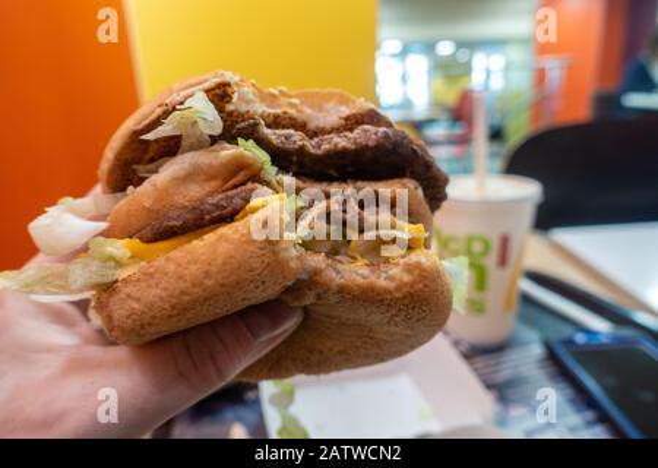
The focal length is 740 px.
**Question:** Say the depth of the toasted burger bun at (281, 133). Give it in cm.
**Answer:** 25.3cm

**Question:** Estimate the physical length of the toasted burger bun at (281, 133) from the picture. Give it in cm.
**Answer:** 10.6cm

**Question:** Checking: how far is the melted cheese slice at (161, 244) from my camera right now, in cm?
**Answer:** 23.5cm

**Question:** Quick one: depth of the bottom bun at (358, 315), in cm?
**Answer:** 26.5cm

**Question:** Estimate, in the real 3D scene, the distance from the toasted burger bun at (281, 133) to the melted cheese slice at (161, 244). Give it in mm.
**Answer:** 56mm

